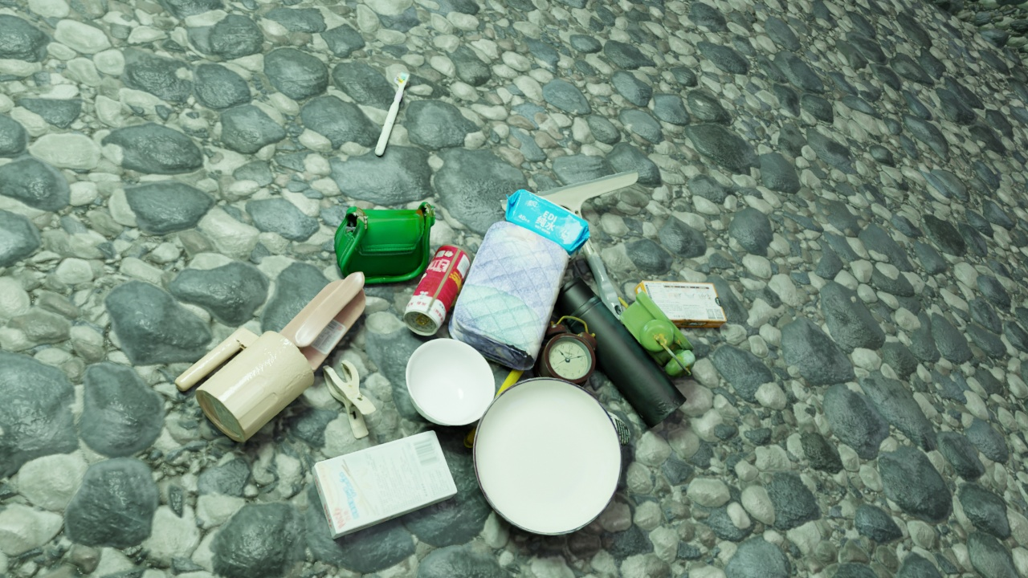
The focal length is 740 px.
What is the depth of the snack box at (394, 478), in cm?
87.7
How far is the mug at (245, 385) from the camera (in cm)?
85.2
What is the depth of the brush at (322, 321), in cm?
93.2
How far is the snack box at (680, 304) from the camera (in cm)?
123.4
